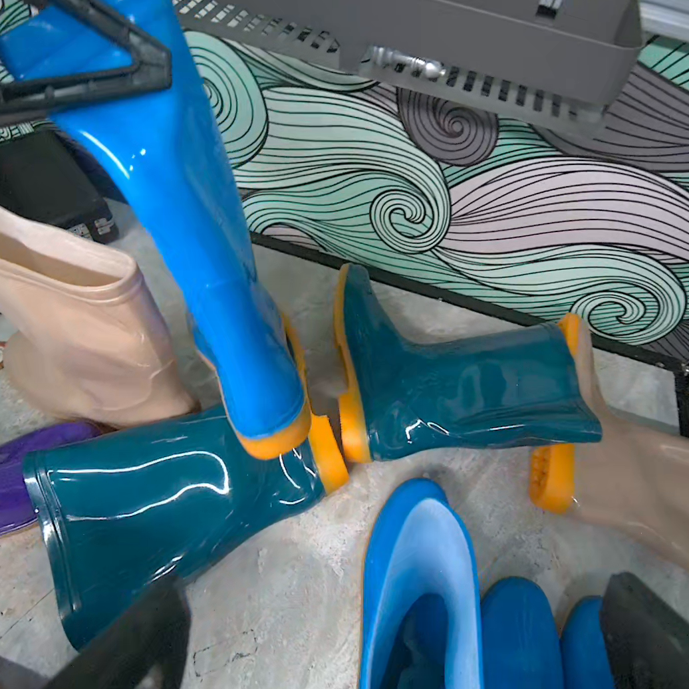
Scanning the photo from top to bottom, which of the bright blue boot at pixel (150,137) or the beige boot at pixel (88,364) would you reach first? The bright blue boot
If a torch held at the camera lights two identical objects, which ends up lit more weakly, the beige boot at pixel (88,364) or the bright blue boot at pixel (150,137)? The beige boot
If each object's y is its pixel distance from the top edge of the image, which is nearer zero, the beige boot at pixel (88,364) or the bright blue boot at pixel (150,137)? The bright blue boot
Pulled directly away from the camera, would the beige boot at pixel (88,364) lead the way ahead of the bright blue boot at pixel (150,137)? Yes
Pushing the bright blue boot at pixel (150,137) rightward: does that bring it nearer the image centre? Yes
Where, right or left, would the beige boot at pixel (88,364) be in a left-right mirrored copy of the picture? Right
